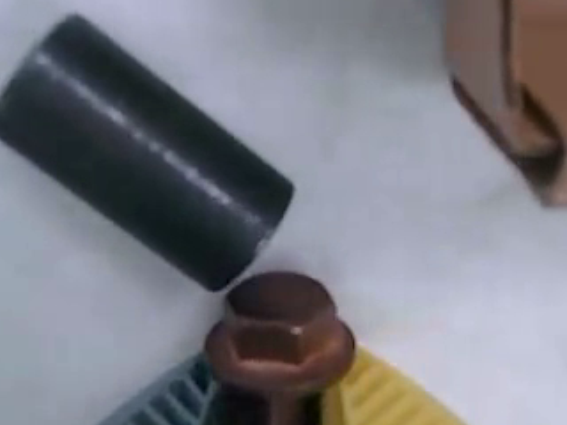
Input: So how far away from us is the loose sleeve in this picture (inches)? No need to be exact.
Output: 4 inches.
